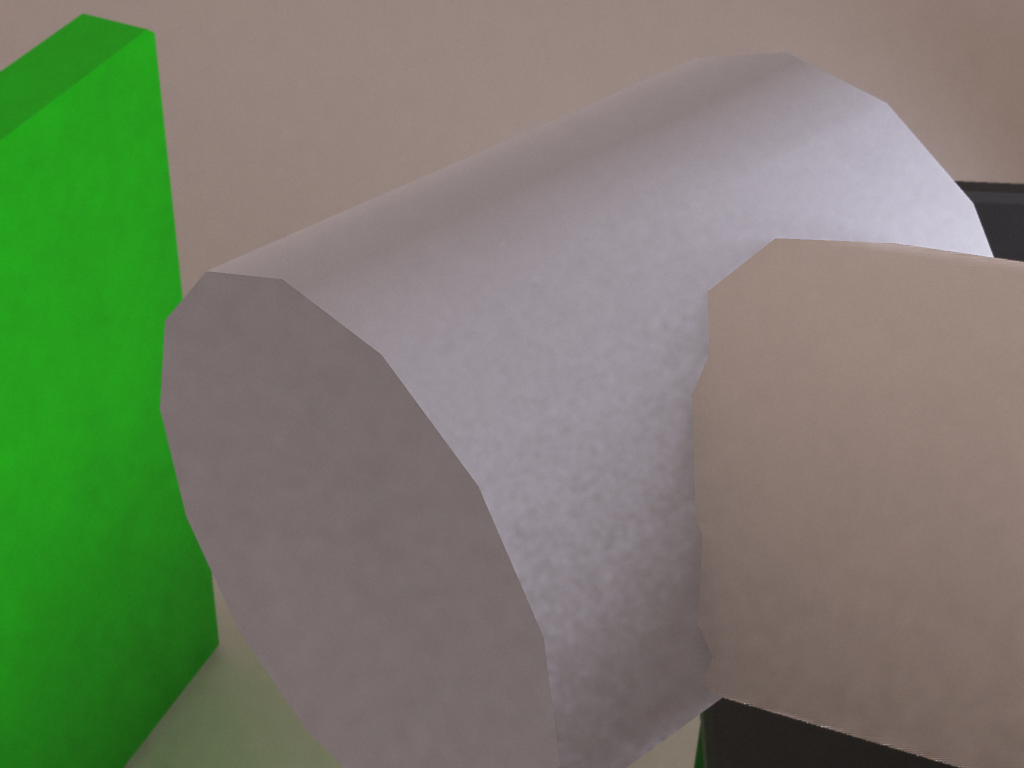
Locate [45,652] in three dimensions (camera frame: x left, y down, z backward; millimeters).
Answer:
(423, 244, -1589)

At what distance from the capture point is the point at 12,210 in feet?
4.445

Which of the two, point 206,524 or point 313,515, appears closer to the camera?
point 313,515

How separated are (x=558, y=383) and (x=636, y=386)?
1.2 cm

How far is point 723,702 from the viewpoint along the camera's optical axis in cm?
129.7

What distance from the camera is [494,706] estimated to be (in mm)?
263

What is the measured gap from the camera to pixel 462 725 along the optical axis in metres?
0.274

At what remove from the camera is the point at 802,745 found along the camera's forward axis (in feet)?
4.157

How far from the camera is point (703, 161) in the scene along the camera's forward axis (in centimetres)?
28.9

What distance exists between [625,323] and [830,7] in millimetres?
3092

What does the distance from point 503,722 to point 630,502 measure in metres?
0.039

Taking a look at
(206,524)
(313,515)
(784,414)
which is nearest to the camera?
(784,414)

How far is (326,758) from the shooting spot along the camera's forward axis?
182.4cm

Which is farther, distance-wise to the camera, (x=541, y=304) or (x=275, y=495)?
(x=275, y=495)

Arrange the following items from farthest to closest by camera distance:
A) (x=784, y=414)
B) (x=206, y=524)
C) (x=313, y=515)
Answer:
(x=206, y=524)
(x=313, y=515)
(x=784, y=414)

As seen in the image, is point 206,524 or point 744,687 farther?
point 206,524

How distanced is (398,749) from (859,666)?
84 mm

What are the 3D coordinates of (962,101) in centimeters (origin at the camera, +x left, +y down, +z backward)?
(-76.2, -47.8, -296.2)

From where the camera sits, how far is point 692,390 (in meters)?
0.263

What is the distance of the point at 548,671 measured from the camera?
0.809 feet

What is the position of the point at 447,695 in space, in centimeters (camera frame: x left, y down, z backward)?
(1.0, 4.9, -27.4)

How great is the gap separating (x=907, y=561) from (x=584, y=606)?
0.150 feet

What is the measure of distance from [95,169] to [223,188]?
48.81 inches
